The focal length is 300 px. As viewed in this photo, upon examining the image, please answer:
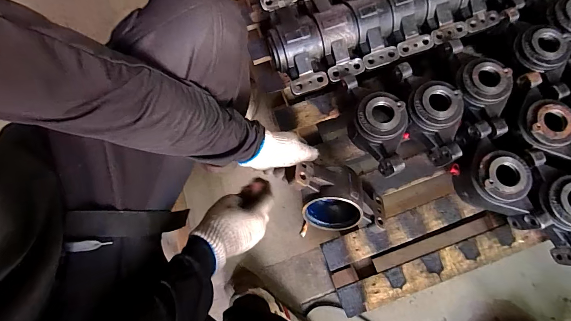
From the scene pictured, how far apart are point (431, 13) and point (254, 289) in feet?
2.357

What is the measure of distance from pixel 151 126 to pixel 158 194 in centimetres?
13.0

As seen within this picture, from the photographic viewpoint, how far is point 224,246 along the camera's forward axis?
16.65 inches

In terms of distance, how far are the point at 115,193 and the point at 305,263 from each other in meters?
0.473

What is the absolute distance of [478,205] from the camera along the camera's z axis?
61.6cm

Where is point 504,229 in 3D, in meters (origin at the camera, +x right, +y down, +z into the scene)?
(0.450, 0.143, 0.620)

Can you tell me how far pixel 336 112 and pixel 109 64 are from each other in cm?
50.4

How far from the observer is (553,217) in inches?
21.37

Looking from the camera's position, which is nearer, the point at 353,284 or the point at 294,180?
the point at 294,180

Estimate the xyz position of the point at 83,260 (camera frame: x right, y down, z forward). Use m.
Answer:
(-0.232, 0.115, 0.346)

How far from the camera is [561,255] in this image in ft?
1.883

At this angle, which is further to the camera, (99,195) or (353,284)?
(353,284)

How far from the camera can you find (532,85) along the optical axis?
2.015 ft

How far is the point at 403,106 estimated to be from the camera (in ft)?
1.963

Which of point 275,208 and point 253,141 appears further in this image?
point 275,208

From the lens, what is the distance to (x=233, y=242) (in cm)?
43.1

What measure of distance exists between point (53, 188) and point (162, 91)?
0.572 feet

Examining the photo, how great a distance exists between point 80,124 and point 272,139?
0.249 meters

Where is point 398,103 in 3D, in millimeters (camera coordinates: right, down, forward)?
(226, -114, 601)

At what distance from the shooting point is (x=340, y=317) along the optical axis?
2.237 ft

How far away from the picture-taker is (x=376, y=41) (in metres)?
0.666

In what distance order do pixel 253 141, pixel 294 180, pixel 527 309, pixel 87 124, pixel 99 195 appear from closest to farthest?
pixel 87 124, pixel 99 195, pixel 253 141, pixel 294 180, pixel 527 309

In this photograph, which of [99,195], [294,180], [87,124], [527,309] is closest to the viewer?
[87,124]
